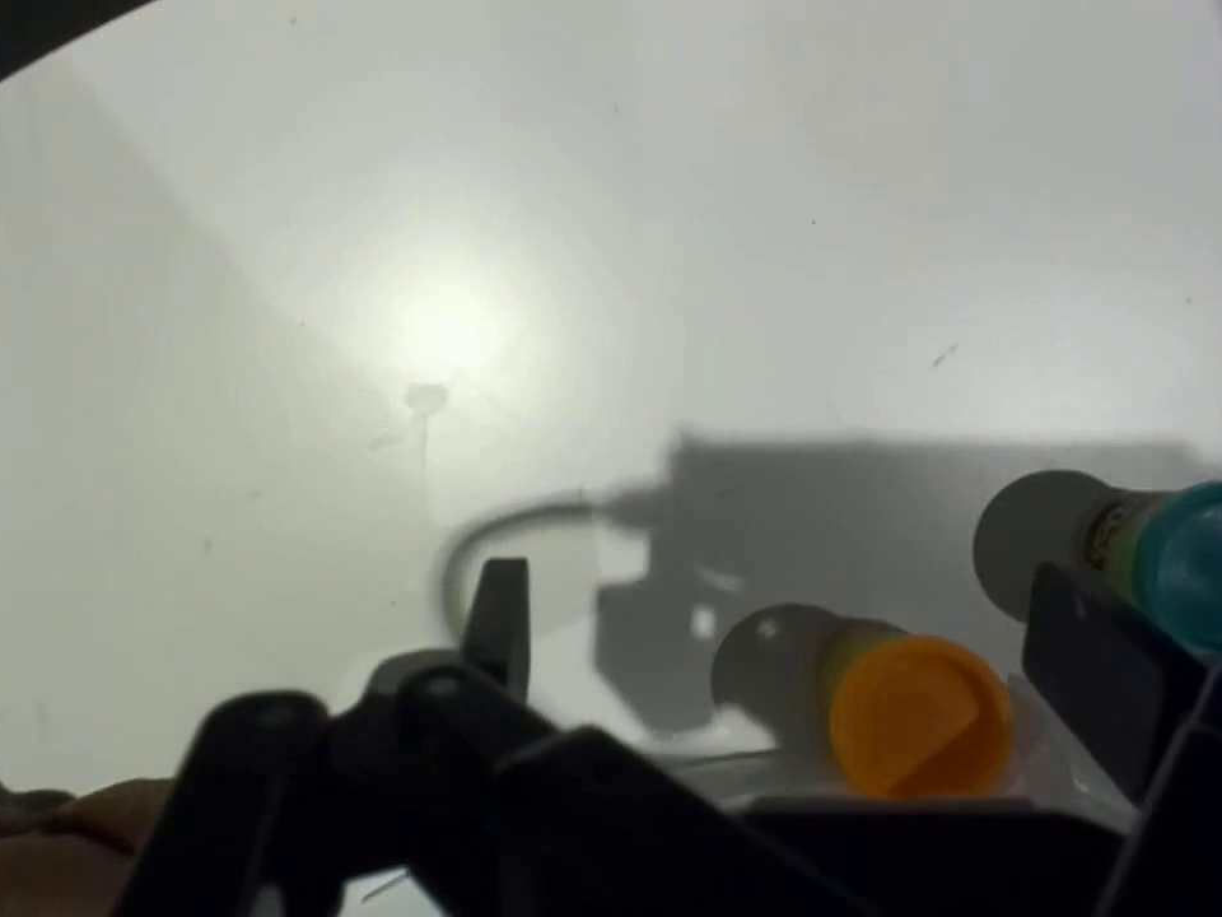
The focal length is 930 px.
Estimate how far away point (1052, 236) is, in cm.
30.9
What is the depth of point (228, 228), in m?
0.316
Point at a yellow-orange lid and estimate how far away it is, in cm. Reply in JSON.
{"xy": [922, 698], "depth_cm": 26.4}
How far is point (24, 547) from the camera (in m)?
0.321
